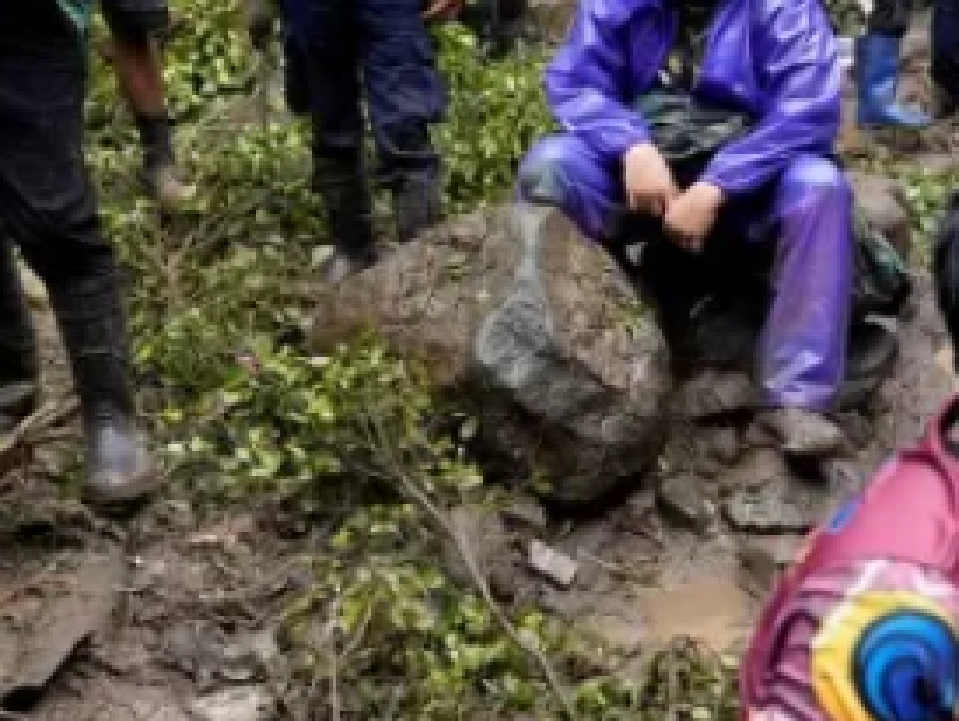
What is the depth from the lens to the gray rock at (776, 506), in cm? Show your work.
Edges: (723, 507), (829, 506)
Physical size parallel to the image plane ≈ 27.7 cm
Size in pixels = √((829 - 723)² + (507 - 506)²) = 106 px
Focal length ≈ 1780 px
Depth = focal length × physical size / size in pixels = 1780 × 27.7 / 106 = 465.2 cm
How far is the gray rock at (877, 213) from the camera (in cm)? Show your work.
Edges: (873, 173), (901, 256)
Physical size parallel to the image plane ≈ 27.5 cm
Size in pixels = √((901 - 873)² + (256 - 173)²) = 88 px
Depth = focal length × physical size / size in pixels = 1780 × 27.5 / 88 = 556.2 cm
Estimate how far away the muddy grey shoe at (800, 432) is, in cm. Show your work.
Edges: (755, 427), (844, 442)
Physical size parallel to the image plane ≈ 23.7 cm
Size in pixels = √((844 - 755)² + (442 - 427)²) = 90 px
Depth = focal length × physical size / size in pixels = 1780 × 23.7 / 90 = 468.7 cm
